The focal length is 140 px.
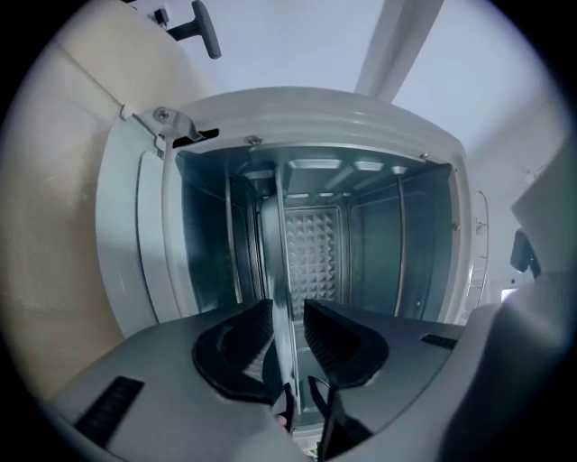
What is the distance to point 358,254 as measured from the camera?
269mm

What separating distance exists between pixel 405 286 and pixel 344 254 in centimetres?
17.3

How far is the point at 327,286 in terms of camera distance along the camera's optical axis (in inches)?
12.61

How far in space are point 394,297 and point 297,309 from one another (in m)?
0.230

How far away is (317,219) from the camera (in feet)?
1.023

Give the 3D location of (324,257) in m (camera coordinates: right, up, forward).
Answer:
(0.082, -0.068, 0.317)

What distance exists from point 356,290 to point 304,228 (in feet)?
0.607

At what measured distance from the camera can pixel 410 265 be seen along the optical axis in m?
0.133

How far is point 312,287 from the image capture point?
1.039 ft

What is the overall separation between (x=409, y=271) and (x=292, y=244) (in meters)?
0.227

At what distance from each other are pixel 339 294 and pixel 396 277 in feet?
0.609

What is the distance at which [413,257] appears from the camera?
0.130 meters

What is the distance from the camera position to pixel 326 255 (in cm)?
31.8

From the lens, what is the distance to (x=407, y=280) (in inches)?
5.33

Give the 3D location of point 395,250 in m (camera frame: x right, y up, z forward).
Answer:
(0.149, -0.030, 0.163)

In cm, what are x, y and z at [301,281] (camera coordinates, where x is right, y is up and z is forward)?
(2.8, -12.4, 31.4)

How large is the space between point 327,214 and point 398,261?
0.186m

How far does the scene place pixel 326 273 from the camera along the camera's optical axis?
31.9cm
